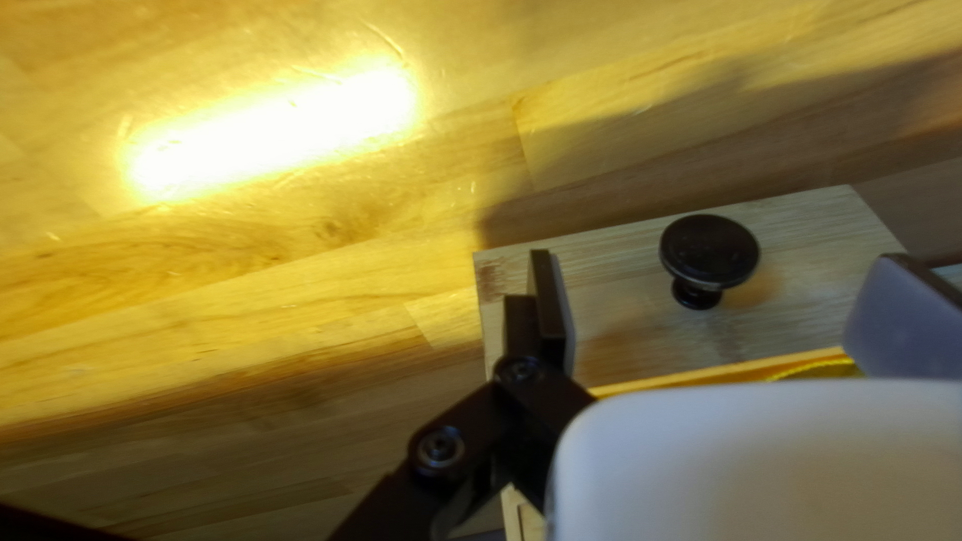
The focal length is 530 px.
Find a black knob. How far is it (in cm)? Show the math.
Pixel: (709, 247)
Edges: (668, 272), (756, 241)
Size in pixels = √((756 − 668)² + (272 − 241)²) = 93 px
Real size ≈ 3.0 cm
Depth = focal length × real size / size in pixels = 530 × 3.0 / 93 = 17.1 cm
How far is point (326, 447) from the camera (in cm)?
36.5
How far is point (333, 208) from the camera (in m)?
0.201
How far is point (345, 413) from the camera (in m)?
0.329
